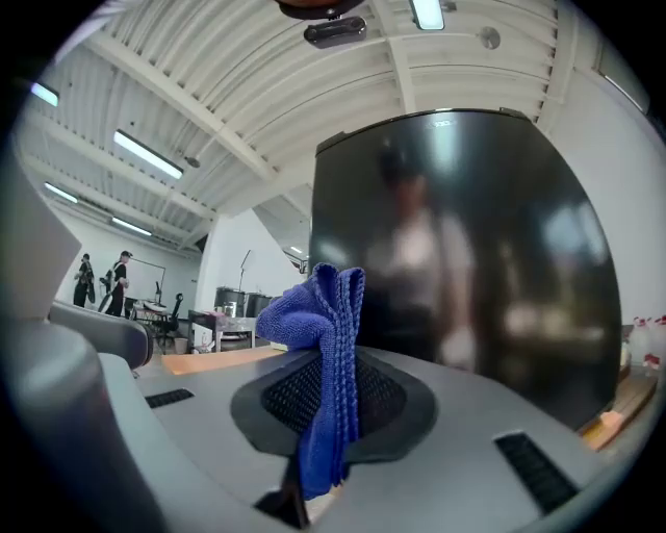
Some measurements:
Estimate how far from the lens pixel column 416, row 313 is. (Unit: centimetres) Looks like 11.9 centimetres.
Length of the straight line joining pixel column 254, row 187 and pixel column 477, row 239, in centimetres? My estimate is 285.0 centimetres.
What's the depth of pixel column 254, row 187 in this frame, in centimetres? Around 220.6 centimetres.
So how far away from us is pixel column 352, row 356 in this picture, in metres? Its depth is about 0.084 metres.
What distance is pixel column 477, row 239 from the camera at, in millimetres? It's 108 millimetres away.
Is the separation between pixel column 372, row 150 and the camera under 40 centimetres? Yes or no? yes
